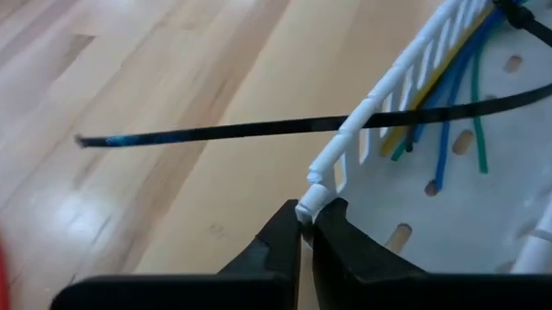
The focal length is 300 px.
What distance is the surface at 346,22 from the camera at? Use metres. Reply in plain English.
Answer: Along the camera's viewing axis, the surface at 346,22 is 0.180 metres out.
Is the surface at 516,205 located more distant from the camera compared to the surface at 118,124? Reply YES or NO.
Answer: NO.
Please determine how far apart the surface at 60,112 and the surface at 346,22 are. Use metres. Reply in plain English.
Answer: The distance separating the surface at 60,112 and the surface at 346,22 is roughly 0.187 metres.
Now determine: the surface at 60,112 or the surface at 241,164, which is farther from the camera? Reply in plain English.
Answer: Given the surface at 60,112 and the surface at 241,164, the farther one from the lens is the surface at 60,112.
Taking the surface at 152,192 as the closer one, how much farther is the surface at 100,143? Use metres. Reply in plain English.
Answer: Relative to the surface at 152,192, the surface at 100,143 is further back by 0.024 metres.
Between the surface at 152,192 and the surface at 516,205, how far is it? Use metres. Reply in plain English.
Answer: As the crow flies, the surface at 516,205 to the surface at 152,192 is 0.150 metres.
